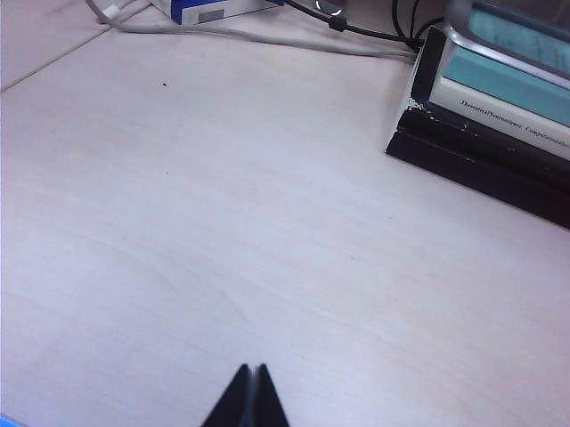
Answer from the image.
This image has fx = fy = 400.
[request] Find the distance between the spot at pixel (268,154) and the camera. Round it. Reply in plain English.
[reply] Its depth is about 0.36 m.
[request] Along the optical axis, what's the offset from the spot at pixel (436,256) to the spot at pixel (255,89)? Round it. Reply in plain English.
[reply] 0.10 m more distance.
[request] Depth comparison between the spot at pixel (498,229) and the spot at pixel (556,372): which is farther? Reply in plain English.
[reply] The spot at pixel (498,229) is more distant.
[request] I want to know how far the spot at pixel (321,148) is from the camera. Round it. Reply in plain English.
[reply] Close to 0.39 m.
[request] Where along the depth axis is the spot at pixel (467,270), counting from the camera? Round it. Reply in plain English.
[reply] Around 0.33 m.
